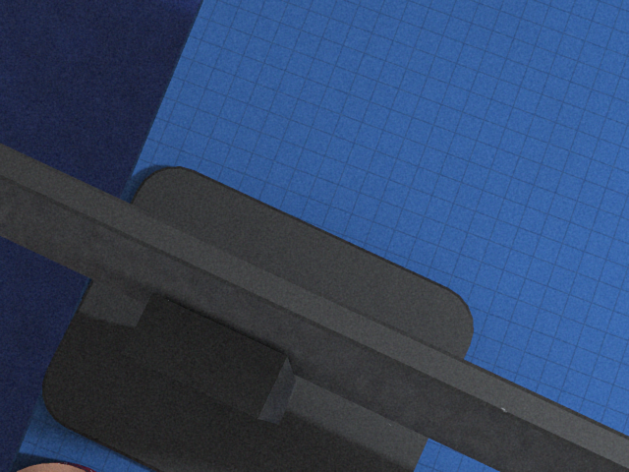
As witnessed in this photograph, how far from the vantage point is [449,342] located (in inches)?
28.11

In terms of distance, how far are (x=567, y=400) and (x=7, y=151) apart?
1.624 feet

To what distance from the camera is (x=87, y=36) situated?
162.8 cm

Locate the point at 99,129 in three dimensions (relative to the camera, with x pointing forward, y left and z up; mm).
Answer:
(1608, 285, 142)

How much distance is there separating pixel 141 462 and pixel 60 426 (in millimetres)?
54

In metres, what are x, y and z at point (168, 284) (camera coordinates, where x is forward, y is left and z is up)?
(0.385, 0.046, -0.015)

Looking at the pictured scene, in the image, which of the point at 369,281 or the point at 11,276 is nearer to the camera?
the point at 369,281

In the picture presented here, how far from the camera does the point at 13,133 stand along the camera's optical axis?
1.61m

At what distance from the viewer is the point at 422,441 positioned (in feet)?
2.31

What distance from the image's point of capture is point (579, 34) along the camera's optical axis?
75.5cm

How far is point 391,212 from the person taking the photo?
2.417 ft

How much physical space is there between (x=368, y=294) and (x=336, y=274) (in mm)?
22

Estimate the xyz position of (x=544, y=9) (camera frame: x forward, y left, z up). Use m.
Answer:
(0.758, -0.144, 0.142)

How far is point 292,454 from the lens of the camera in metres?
0.70

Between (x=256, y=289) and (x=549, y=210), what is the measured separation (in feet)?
1.56

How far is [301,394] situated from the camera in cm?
70.9

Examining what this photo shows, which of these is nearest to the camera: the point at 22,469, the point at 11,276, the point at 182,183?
the point at 22,469

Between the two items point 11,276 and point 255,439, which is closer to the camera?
point 255,439

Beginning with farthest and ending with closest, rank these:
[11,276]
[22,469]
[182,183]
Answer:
[11,276] → [182,183] → [22,469]

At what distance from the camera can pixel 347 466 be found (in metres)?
0.70

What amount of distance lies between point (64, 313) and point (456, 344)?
94.7 cm

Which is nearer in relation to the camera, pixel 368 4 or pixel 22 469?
pixel 22 469

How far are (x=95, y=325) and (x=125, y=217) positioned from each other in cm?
43.7
